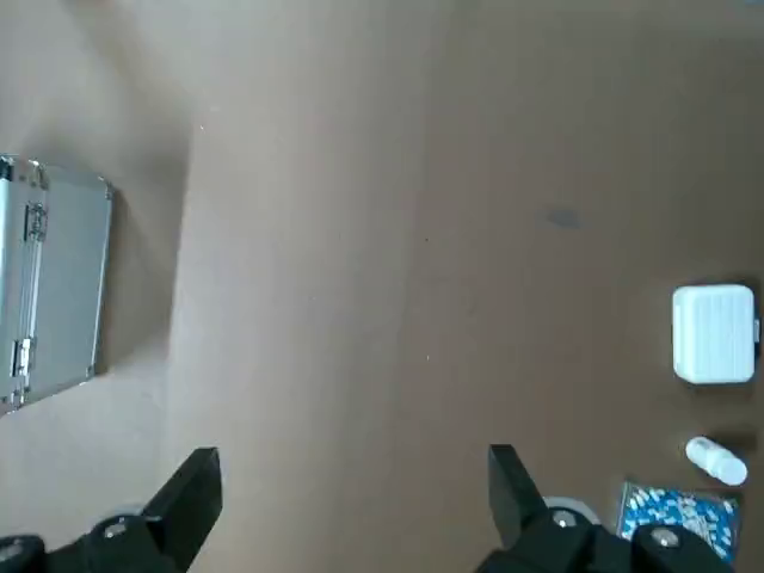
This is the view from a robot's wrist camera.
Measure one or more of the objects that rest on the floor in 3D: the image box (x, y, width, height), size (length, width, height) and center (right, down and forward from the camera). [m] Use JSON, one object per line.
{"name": "white round object", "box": [672, 284, 87, 100], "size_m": [0.108, 0.076, 0.037], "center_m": [0.372, 0.052, 0.519]}
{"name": "small white bottle", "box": [685, 437, 62, 49], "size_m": [0.033, 0.029, 0.056], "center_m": [0.375, 0.195, 0.517]}

